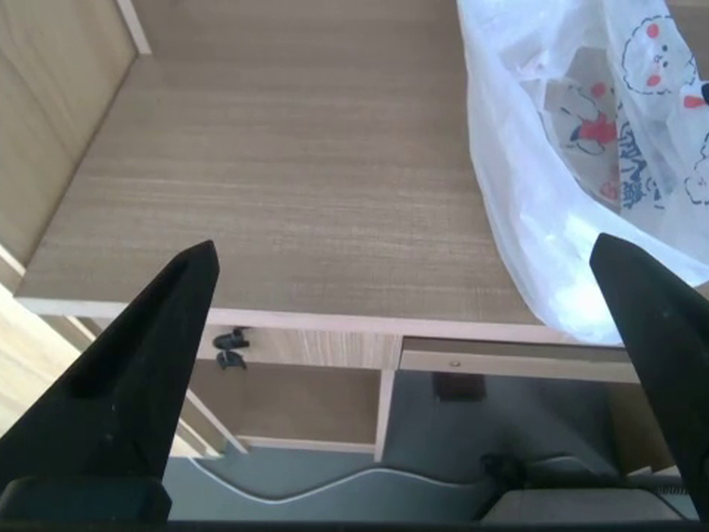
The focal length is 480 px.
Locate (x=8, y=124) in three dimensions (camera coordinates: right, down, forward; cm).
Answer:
(-26.8, -10.9, 38.4)

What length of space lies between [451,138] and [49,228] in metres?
0.372

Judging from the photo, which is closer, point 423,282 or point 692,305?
point 692,305

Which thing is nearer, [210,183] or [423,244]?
[423,244]

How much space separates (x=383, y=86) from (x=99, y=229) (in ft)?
1.032

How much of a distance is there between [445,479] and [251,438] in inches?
14.99

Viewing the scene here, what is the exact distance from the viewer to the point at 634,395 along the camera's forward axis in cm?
94.3

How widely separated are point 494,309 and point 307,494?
718 millimetres

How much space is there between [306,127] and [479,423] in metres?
0.758

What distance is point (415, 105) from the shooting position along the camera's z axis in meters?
0.515

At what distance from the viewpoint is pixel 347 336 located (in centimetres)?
44.0

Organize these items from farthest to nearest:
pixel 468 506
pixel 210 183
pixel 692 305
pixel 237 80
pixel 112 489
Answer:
1. pixel 468 506
2. pixel 237 80
3. pixel 210 183
4. pixel 692 305
5. pixel 112 489

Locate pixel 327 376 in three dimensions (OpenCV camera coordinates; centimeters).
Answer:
(-5.4, 21.3, 95.3)

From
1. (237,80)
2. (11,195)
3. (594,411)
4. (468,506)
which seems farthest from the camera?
(594,411)

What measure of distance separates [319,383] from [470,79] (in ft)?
2.219

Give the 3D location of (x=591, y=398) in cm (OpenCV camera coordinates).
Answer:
(49.9, 28.0, 104.1)

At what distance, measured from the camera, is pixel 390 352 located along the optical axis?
46.7cm

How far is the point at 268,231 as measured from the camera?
421 mm

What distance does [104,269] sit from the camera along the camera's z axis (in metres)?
0.400

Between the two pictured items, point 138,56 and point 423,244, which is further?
point 138,56

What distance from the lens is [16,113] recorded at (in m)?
0.392

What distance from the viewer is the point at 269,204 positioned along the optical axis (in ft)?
1.435

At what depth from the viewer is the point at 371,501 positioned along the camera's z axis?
3.056 feet
